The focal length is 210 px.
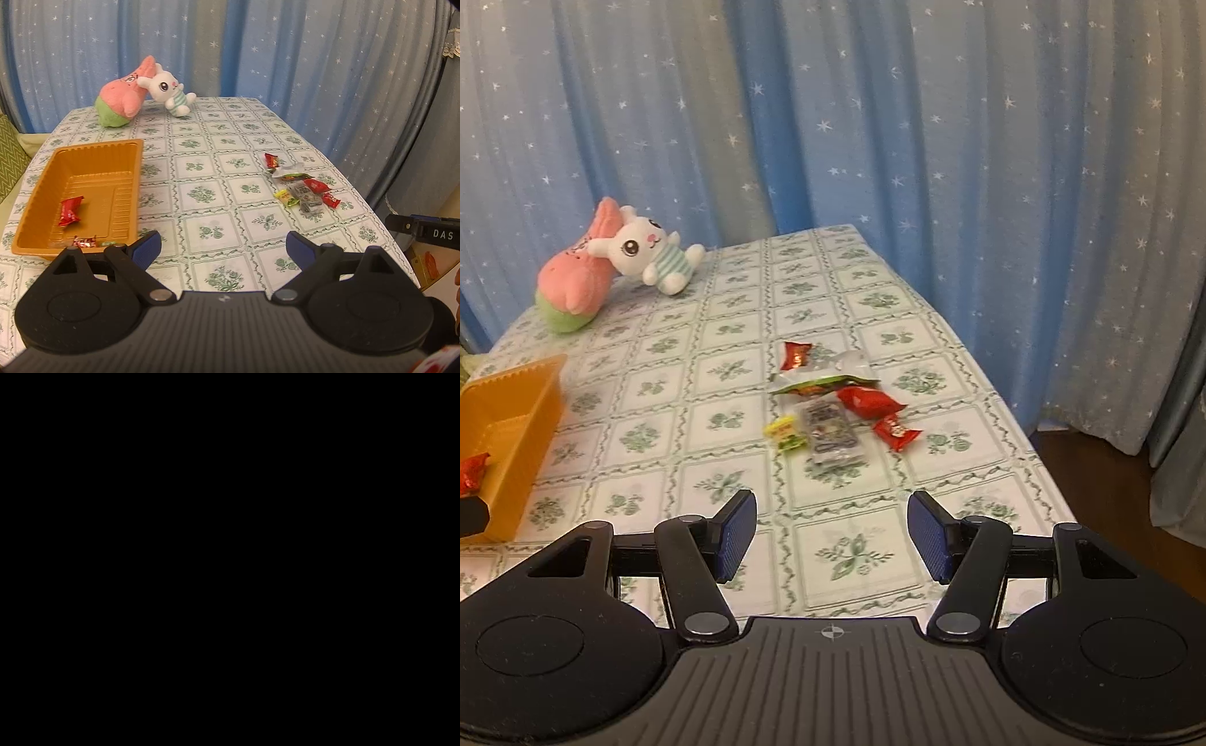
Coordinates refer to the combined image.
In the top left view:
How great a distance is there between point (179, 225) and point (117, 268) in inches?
11.03

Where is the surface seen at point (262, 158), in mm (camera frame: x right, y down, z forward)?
(95, -56, 523)

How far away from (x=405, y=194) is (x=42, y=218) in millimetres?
1506

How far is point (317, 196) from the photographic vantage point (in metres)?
0.412

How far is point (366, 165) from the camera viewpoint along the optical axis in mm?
1150

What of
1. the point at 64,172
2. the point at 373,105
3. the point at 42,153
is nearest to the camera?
the point at 64,172

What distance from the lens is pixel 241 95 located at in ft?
3.034

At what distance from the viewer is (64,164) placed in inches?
14.84

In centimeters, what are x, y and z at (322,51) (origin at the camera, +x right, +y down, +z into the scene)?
(43.8, -57.8, 75.7)

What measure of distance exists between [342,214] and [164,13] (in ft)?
3.081

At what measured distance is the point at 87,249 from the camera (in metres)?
0.221

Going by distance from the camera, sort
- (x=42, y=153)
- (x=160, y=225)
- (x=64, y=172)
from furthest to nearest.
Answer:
1. (x=42, y=153)
2. (x=64, y=172)
3. (x=160, y=225)

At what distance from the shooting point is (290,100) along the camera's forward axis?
94.6 cm

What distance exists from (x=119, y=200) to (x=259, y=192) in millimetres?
276

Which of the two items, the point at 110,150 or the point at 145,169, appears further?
the point at 145,169

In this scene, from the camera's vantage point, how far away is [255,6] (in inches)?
25.47

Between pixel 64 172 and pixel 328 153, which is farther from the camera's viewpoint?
pixel 328 153

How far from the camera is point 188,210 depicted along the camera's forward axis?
37.6 cm

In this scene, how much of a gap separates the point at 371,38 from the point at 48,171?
1.331 meters

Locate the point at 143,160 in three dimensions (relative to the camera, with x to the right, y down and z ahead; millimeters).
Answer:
(-185, -48, 469)

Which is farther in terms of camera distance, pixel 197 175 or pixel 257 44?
pixel 257 44

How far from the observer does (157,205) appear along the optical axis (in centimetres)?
37.6

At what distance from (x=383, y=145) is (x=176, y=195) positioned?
1.236 metres
